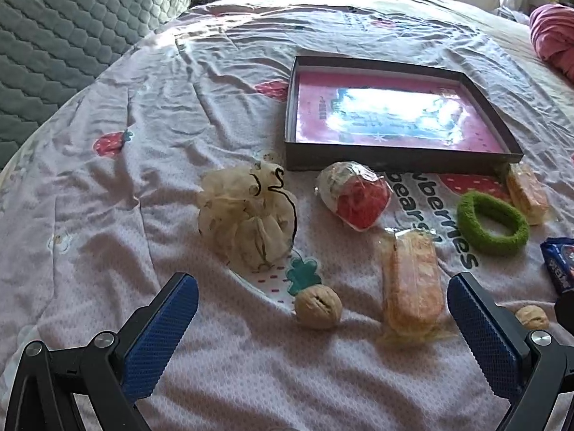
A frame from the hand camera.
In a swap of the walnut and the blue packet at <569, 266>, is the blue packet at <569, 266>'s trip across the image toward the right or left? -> Left
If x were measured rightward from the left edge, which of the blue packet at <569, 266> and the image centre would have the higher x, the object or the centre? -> The object
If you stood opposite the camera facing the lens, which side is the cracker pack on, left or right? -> Left
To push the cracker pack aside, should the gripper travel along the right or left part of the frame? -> Right
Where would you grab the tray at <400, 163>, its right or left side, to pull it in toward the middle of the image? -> Left
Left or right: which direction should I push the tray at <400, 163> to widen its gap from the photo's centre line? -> Right
